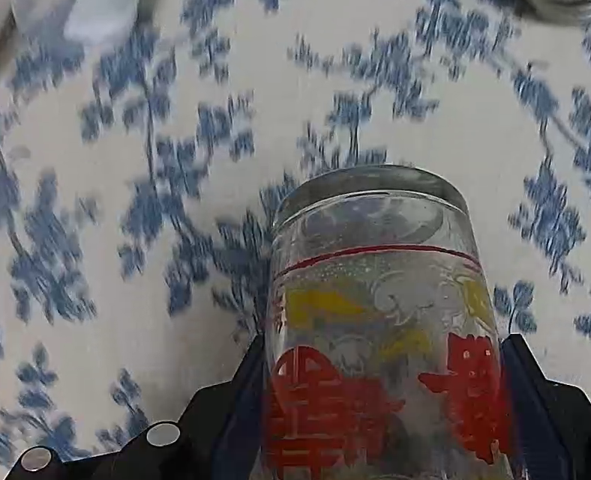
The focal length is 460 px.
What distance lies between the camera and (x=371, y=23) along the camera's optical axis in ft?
0.608

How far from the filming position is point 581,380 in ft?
0.453

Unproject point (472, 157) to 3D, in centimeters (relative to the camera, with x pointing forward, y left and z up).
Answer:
(16.5, -6.7, 3.2)

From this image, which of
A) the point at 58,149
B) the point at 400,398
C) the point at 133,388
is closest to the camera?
the point at 400,398

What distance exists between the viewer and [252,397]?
95mm

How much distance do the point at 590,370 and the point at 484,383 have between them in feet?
0.302

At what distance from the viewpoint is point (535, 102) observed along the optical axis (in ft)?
0.563

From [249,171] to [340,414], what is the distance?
0.349ft

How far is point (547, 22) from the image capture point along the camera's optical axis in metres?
0.184

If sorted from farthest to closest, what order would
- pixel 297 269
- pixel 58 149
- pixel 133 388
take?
pixel 58 149
pixel 133 388
pixel 297 269

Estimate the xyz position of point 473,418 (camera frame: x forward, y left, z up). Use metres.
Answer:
(0.077, -0.032, -0.034)

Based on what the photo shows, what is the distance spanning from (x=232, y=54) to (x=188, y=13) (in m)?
0.036

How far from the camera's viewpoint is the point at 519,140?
167mm

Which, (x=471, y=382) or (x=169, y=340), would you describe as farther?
(x=169, y=340)

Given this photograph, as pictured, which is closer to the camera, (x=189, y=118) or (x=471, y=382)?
(x=471, y=382)

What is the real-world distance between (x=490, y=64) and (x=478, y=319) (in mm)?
137

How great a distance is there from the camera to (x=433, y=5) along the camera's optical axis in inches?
7.38

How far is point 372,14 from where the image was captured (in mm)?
187

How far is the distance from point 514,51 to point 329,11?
0.283 ft

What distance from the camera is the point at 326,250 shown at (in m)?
0.098

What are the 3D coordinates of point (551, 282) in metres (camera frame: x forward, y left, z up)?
(0.149, -0.093, -0.016)

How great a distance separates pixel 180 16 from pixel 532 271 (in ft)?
0.610

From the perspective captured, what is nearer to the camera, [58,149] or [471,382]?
[471,382]
